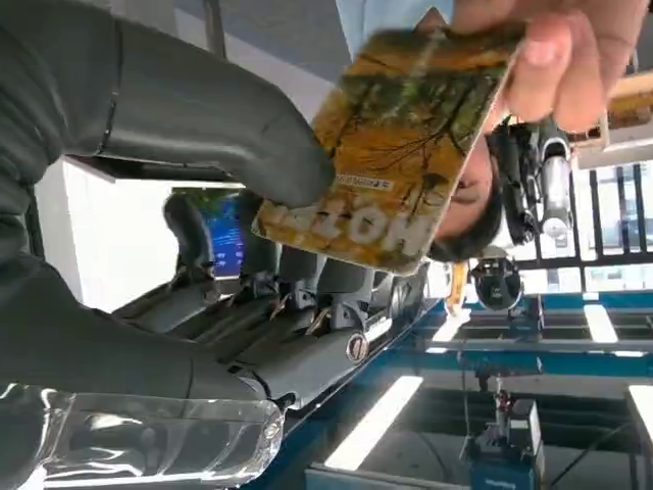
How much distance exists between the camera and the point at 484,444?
1881 millimetres

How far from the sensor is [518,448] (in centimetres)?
181.3

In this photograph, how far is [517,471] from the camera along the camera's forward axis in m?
1.740

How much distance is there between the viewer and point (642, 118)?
2.272 metres

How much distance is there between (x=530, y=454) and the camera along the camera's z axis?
5.842ft

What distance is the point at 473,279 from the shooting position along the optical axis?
2015 mm

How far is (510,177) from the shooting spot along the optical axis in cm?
180.3
